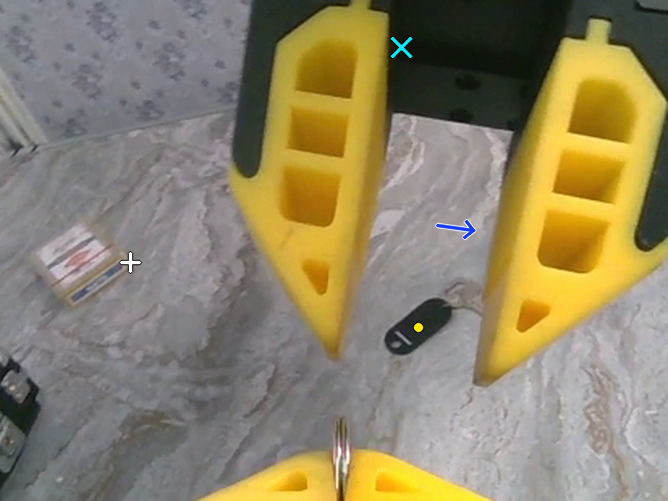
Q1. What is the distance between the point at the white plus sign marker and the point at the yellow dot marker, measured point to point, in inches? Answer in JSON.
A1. {"answer_in": 10.5}

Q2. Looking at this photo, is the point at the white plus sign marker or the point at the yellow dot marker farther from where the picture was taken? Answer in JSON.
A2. {"answer": "point at the white plus sign marker"}

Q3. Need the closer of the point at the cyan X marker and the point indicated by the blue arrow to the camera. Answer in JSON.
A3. {"answer": "point at the cyan X marker"}

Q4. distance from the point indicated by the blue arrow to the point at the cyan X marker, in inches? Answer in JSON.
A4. {"answer_in": 12.2}

